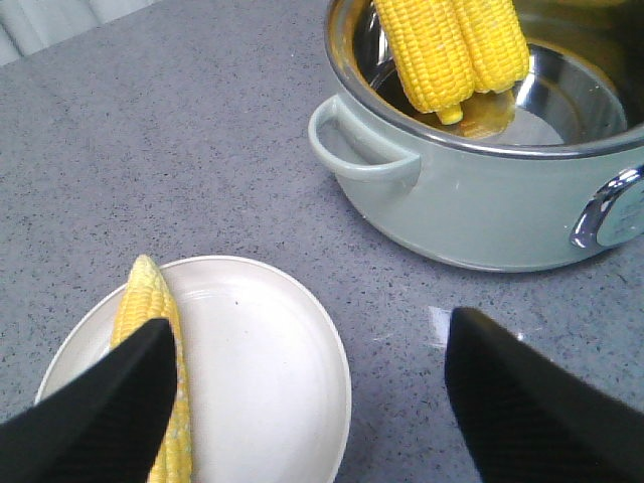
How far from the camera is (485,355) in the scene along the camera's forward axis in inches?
3.83

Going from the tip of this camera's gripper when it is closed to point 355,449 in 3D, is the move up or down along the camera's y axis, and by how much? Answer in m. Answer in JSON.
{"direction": "down", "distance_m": 0.109}

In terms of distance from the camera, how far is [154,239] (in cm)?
40.7

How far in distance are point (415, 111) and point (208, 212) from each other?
18.6 cm

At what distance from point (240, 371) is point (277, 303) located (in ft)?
0.166

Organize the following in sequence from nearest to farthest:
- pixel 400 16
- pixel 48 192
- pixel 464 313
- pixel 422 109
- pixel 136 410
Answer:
pixel 136 410
pixel 464 313
pixel 400 16
pixel 422 109
pixel 48 192

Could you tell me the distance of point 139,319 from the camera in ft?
1.001

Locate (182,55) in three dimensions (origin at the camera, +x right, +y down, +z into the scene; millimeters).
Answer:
(-142, -179, 552)

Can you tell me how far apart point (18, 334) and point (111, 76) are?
0.295 meters

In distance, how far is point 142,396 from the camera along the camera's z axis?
9.6 centimetres

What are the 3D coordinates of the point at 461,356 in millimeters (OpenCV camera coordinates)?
(33, 31, 110)

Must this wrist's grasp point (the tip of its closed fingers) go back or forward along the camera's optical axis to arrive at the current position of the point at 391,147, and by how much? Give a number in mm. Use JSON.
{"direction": "forward", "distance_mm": 157}

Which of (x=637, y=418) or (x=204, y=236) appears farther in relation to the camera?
(x=204, y=236)

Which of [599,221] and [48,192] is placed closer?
[599,221]

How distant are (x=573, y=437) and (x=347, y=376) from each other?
0.238 m

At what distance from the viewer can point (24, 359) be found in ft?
1.171

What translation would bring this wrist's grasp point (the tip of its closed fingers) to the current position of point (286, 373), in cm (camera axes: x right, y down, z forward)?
(-1.6, 7.1, 20.2)

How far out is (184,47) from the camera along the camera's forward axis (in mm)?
560

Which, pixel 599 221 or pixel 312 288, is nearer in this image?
pixel 599 221

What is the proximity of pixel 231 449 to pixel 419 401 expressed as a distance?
118 millimetres

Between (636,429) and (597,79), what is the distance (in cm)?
37.3

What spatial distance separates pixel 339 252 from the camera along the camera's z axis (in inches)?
15.03

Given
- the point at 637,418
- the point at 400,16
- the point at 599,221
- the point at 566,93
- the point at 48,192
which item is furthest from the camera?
the point at 48,192

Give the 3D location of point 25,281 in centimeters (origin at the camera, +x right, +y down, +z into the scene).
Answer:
(-22.6, 5.0, 39.7)

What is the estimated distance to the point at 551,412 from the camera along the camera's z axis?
75 millimetres

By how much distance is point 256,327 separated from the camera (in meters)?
0.343

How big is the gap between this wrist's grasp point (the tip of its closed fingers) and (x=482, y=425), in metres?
0.041
